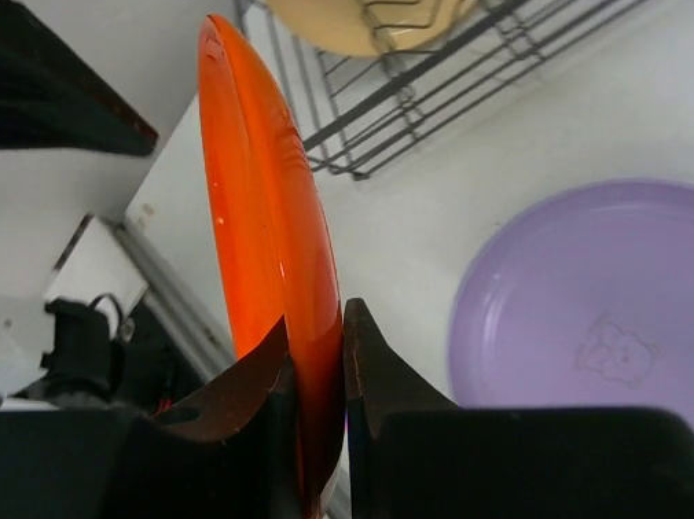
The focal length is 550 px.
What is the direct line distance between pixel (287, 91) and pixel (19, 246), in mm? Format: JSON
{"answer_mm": 436}
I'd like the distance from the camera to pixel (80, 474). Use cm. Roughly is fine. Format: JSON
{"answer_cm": 3}
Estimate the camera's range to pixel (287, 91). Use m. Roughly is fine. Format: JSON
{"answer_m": 0.57}
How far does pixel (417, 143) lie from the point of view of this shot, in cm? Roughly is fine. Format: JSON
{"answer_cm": 45}
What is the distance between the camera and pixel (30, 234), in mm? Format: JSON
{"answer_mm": 728}
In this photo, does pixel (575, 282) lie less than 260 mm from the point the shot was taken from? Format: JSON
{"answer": false}
